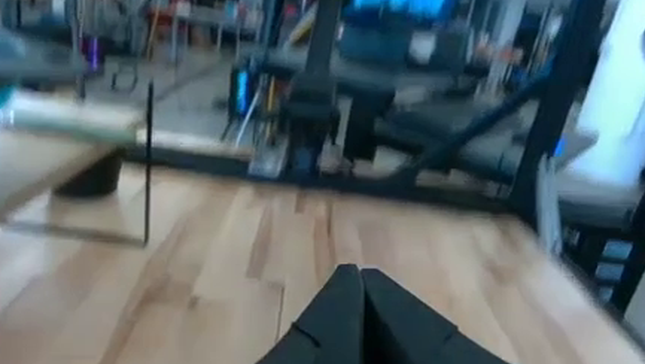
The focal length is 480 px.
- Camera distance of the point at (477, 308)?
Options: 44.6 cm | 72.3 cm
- 44.6 cm
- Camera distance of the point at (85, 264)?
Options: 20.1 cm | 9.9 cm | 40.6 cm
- 40.6 cm
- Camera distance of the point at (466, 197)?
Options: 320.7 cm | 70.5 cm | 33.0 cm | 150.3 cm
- 70.5 cm
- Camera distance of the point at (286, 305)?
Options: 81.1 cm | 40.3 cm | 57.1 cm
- 40.3 cm
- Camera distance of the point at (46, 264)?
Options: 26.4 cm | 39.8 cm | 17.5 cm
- 39.8 cm
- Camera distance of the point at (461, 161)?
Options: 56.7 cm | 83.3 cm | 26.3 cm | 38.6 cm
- 83.3 cm
